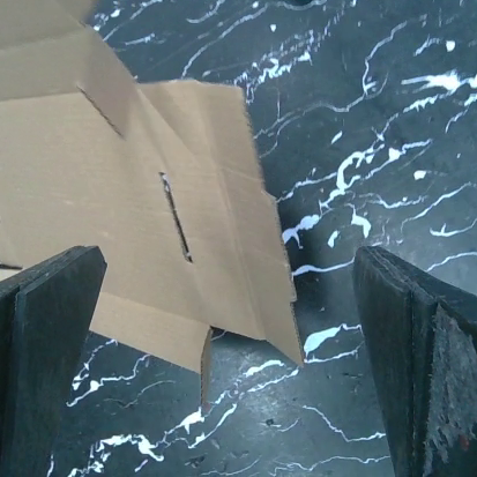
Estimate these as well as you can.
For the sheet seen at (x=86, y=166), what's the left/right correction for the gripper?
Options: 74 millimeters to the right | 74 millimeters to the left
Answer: 74 millimeters to the left
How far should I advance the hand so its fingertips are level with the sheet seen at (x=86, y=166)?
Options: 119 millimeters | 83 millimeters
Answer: 83 millimeters
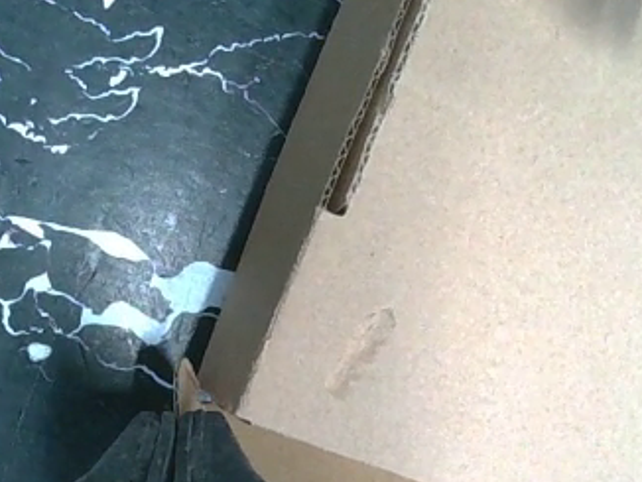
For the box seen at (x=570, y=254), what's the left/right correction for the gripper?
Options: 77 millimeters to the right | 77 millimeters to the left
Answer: 77 millimeters to the right
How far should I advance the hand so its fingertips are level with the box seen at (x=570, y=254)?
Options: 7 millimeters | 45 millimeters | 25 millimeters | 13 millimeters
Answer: 25 millimeters
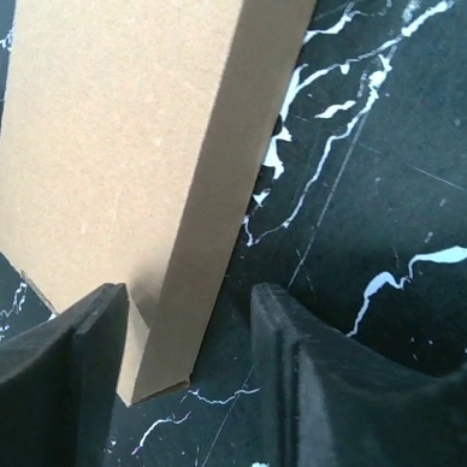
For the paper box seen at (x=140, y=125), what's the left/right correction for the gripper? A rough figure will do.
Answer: 14 millimeters to the left
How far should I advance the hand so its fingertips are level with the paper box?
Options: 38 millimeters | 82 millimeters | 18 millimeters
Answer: 38 millimeters
